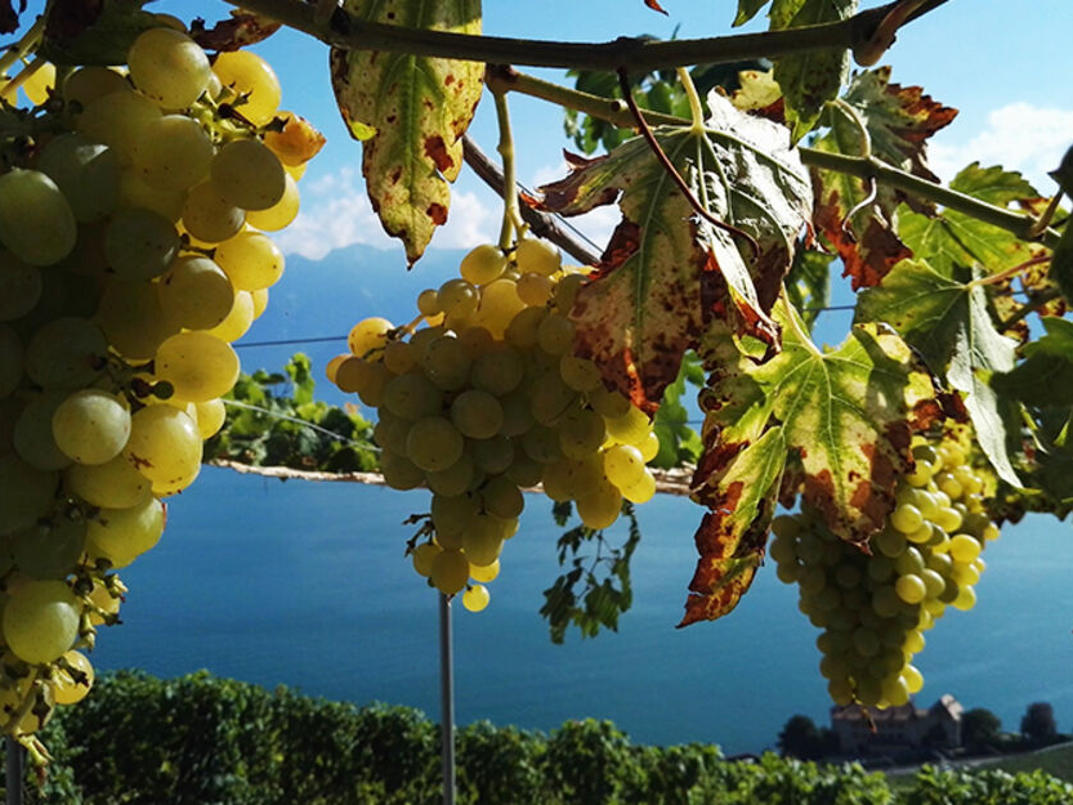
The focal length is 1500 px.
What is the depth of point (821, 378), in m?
0.670
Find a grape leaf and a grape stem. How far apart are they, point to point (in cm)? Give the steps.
Grape leaf: at (682, 244), depth ≈ 56.3 cm
Grape stem: at (807, 156), depth ≈ 68.0 cm
Offset across the image ≈ 8.6 cm
Depth offset = 68.0 - 56.3 = 11.7 cm
Straight-line distance = sqrt(offset across the image^2 + depth offset^2) = sqrt(8.6^2 + 11.7^2) = 14.5 cm
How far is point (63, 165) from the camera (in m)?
0.491
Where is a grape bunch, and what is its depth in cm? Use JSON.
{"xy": [493, 410], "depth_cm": 62.5}
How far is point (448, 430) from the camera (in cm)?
63.4
